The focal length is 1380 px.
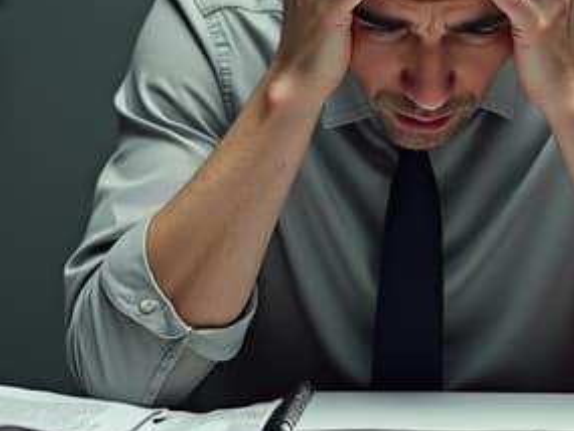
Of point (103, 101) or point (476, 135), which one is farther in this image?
point (103, 101)

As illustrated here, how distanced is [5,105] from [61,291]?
0.45 m

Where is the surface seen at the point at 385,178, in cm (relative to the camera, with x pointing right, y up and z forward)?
(11, 4, 147)

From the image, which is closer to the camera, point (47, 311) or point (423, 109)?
point (423, 109)

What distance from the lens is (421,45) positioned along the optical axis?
50.8 inches

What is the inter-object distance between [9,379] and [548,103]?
2.26 m

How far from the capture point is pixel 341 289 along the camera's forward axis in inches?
59.0

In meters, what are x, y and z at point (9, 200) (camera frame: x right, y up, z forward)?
(-0.64, 0.04, 3.27)

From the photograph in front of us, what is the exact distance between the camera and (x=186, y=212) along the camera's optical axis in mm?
1262

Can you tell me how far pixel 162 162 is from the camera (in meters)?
1.42

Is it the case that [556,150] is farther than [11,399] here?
Yes

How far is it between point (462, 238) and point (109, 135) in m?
1.87

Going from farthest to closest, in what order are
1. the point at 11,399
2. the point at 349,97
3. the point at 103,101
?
the point at 103,101 > the point at 349,97 > the point at 11,399

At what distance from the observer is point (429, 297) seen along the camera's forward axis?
1353mm

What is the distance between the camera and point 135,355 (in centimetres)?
127

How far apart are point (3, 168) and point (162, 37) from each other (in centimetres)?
183

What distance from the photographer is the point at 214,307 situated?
1.28 meters

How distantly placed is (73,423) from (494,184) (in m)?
0.58

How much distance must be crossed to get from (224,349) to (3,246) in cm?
207

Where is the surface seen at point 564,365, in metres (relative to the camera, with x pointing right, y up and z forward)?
(0.31, -0.17, 1.53)

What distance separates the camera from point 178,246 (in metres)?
1.25

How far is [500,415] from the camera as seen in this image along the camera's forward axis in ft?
3.73

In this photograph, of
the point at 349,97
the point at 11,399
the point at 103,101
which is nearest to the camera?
the point at 11,399
